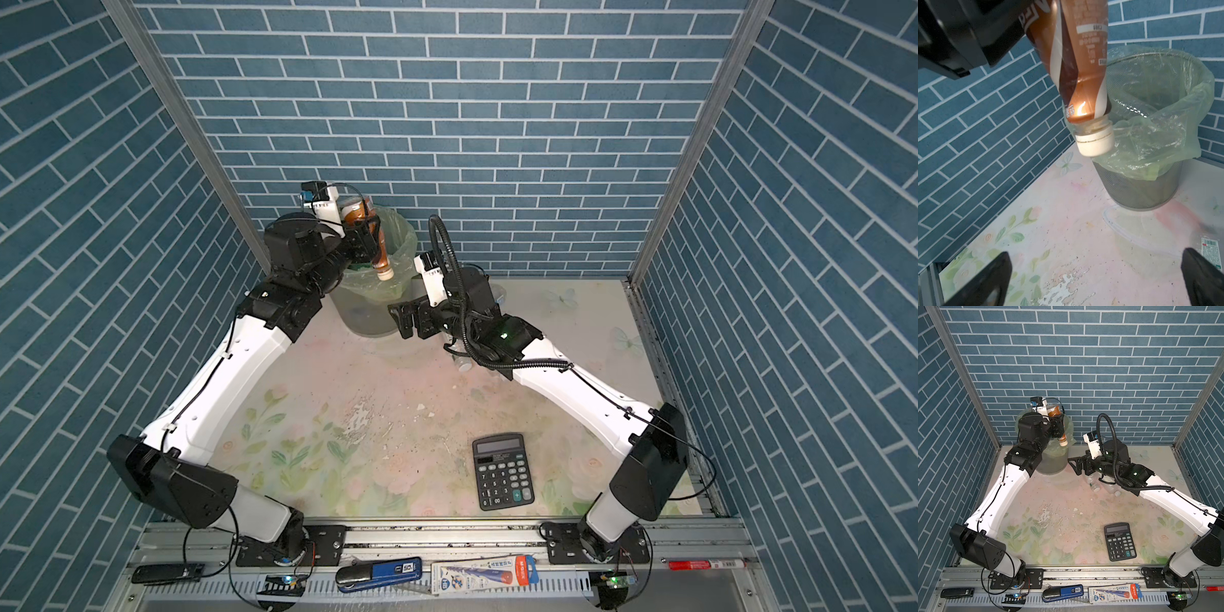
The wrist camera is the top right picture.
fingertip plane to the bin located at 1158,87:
15.2 inches.
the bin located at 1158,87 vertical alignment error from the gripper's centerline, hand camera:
Up by 1.9 inches.
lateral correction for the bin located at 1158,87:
Right by 6.3 inches.
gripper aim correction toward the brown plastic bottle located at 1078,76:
Left by 0.4 inches / up by 3.2 inches.
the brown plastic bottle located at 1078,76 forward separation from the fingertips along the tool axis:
2.6 inches.
